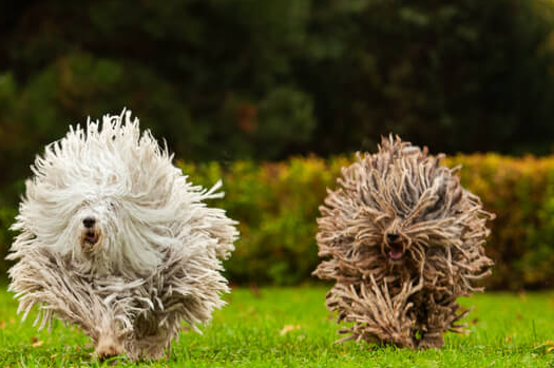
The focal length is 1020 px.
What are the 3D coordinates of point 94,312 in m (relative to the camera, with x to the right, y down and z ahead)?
(-1.21, 0.85, 6.67)

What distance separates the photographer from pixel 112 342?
658 cm

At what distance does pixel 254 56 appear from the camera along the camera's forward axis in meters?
17.3

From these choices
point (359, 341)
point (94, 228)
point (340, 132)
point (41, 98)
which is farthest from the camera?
point (340, 132)

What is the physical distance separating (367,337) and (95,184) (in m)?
2.35

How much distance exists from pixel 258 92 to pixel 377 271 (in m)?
11.4

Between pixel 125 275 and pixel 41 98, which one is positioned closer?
pixel 125 275

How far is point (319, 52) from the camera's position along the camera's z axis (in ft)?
63.7

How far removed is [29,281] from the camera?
6892mm

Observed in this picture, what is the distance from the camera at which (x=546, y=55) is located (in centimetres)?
2316

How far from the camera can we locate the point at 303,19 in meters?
18.1

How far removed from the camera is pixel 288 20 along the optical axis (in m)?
16.0

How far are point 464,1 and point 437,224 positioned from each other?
16.4m

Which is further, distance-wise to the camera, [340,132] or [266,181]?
[340,132]

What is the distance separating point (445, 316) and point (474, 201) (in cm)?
102

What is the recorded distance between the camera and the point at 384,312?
737cm

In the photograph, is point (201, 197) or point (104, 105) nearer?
point (201, 197)

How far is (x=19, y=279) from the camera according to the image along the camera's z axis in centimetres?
690

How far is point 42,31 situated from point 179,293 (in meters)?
10.9

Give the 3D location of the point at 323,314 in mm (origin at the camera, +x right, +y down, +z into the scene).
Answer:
(470, 1334, 10445)

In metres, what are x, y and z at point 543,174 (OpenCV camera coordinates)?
(3.51, -0.12, 13.75)

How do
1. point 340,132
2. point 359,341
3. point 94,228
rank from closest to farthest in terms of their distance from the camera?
point 94,228 → point 359,341 → point 340,132

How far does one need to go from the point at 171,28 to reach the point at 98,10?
1.30m
